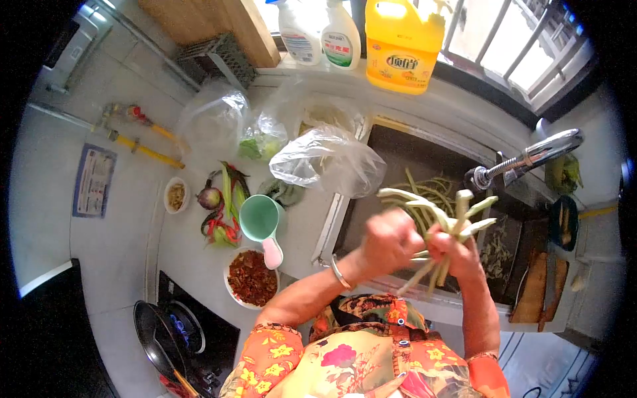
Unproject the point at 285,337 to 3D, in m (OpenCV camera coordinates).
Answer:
(-0.054, 0.184, 0.250)

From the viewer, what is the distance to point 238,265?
51.2cm

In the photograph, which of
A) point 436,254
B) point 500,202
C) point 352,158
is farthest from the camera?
point 500,202

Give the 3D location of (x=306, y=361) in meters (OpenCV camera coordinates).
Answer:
(-0.020, 0.190, 0.204)

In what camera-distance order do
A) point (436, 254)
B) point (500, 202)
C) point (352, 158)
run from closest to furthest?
1. point (436, 254)
2. point (352, 158)
3. point (500, 202)

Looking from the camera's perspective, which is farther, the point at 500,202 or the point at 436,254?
the point at 500,202

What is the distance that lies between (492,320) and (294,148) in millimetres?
447

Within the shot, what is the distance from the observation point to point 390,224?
24.4 cm

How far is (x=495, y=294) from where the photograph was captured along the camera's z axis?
0.495m

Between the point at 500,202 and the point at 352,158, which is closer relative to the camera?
the point at 352,158

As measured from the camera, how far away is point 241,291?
496 mm

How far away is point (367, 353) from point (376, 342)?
0.027 meters

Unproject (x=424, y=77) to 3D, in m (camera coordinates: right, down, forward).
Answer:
(0.211, -0.272, 0.320)

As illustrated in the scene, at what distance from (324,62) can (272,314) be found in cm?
59.3

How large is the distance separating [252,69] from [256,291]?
0.630 m

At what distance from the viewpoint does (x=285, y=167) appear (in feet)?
1.264

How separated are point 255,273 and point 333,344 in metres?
0.333

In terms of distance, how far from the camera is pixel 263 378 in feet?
0.538

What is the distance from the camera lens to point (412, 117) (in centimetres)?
48.0

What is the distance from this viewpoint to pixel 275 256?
0.382 m

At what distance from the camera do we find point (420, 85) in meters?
0.349

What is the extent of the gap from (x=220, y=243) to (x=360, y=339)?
469mm
